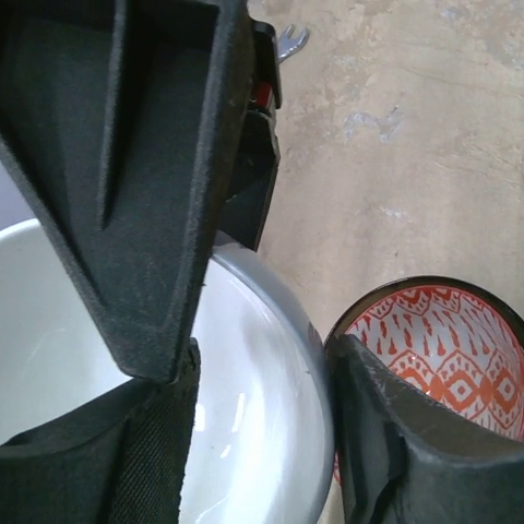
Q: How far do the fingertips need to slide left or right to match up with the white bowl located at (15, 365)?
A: 8.4 cm to the left
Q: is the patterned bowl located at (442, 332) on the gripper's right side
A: yes
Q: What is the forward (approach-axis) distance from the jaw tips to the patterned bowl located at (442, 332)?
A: ~7.4 cm
